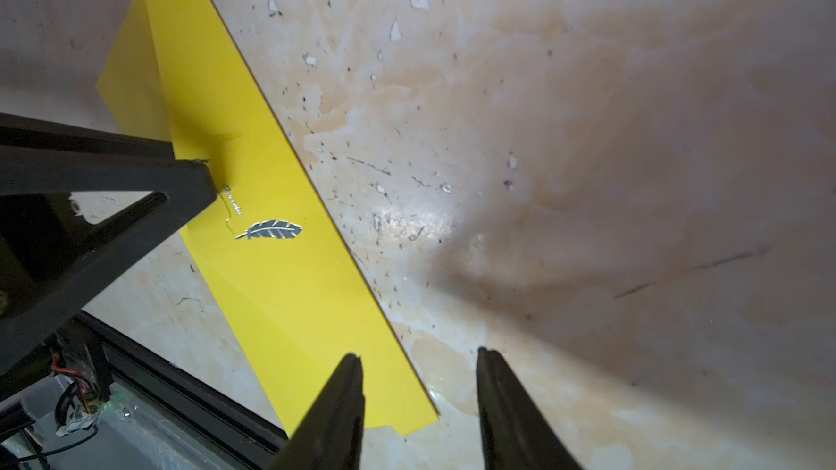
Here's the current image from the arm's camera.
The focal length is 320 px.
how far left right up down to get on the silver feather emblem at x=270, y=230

71 mm left, 5 mm up

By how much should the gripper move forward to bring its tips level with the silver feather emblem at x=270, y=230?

61 mm

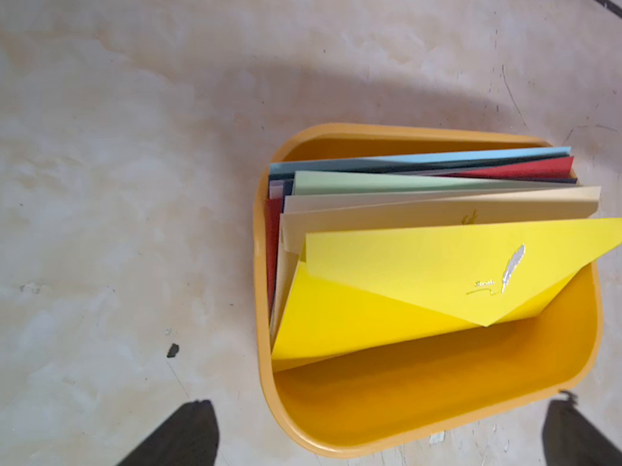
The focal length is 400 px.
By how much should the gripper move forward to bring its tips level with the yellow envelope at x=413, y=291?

98 mm

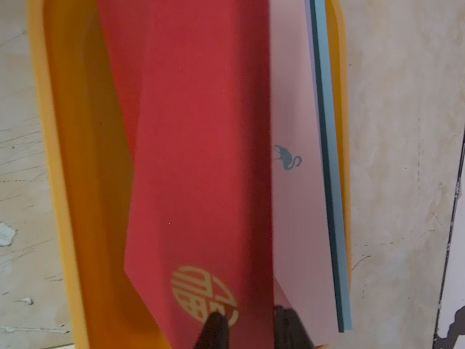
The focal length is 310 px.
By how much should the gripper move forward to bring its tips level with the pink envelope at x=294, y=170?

91 mm

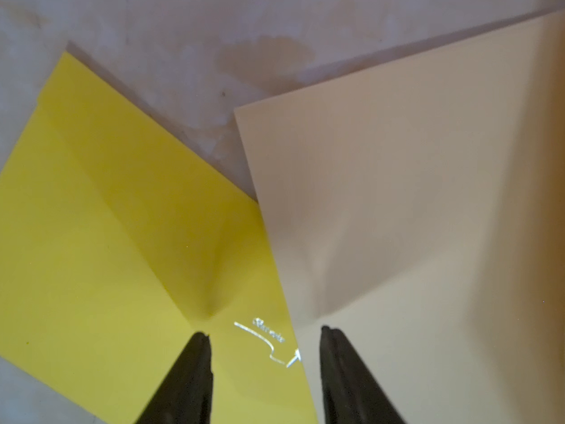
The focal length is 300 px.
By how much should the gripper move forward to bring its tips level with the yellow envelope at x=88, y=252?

25 mm

